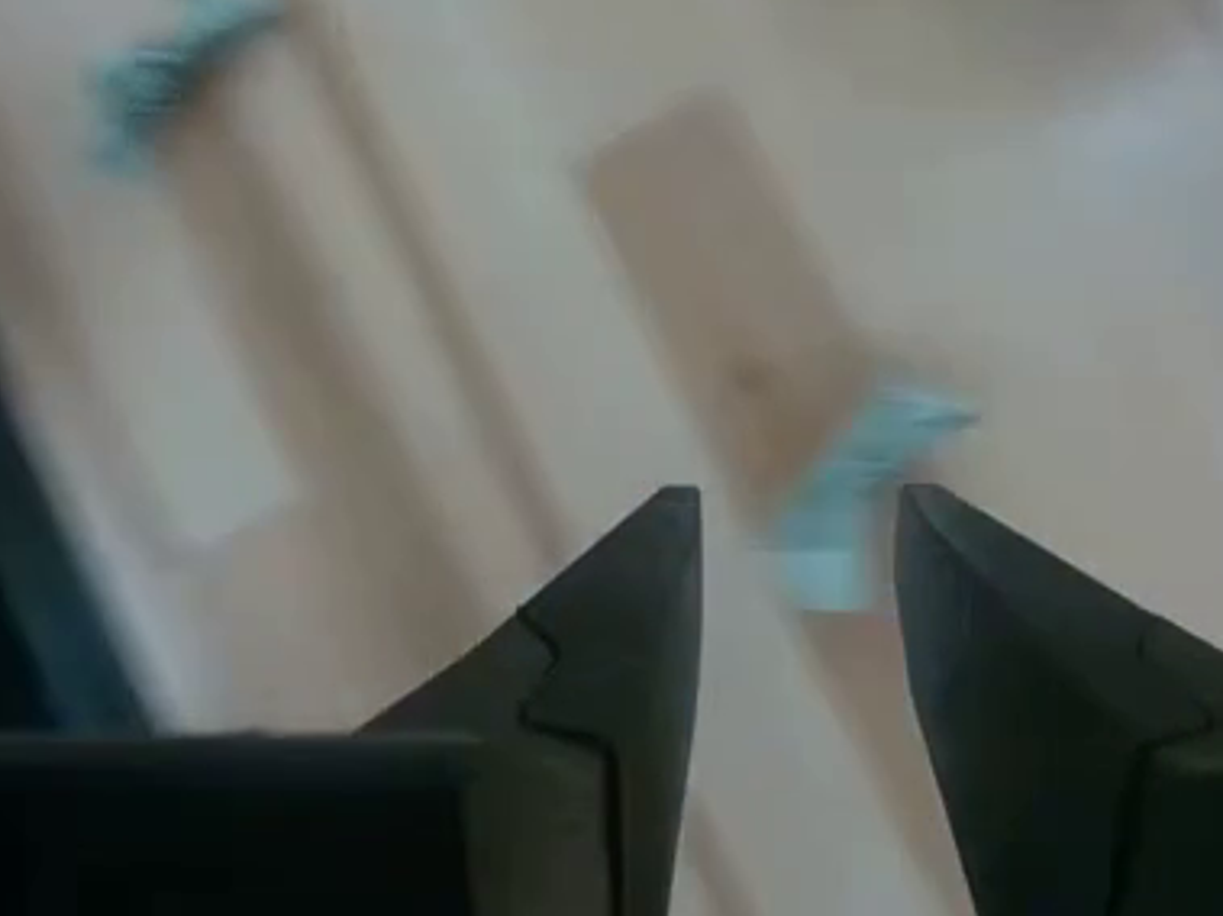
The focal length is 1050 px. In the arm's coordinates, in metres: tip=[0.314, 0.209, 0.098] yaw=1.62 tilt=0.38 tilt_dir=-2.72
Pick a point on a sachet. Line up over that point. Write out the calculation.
Sachet: at (856, 475)
Going straight down, the gripper lands at: (828, 431)
Gap right in the picture: about 0.006 m
Gap up in the picture: about -0.008 m
Picture right, in the arm's axes = (cos(yaw), sin(yaw)) = (cos(1.62), sin(1.62)) = (-0.049, 0.999)
Picture up, in the arm's axes = (-sin(yaw), cos(yaw)) = (-0.999, -0.049)
Move = gap right * picture right + gap up * picture up = 0.006 * (-0.049, 0.999) + (-0.008) * (-0.999, -0.049) = (0.008, 0.006) m
Target = tip + move = (0.314, 0.209) + (0.008, 0.006) = (0.322, 0.215) m
Length of the move = sqrt(0.008^2 + 0.006^2) = 0.010 m
Lined up before the move (within 0.02 m)? 0.010 < 0.02, so yes
